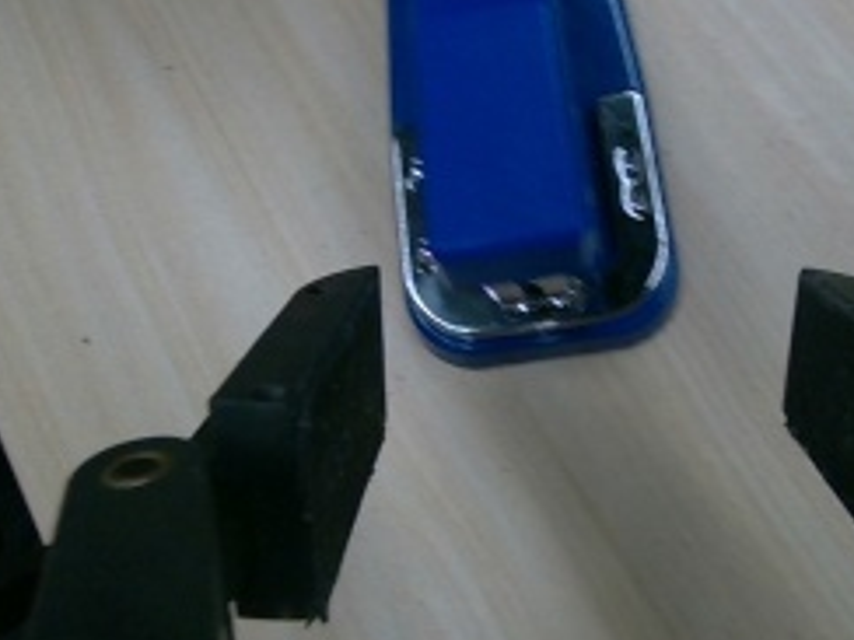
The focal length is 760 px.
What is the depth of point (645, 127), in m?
0.165
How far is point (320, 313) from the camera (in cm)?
8.6
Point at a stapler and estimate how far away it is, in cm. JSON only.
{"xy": [533, 229], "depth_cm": 13.5}
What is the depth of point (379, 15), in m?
0.186
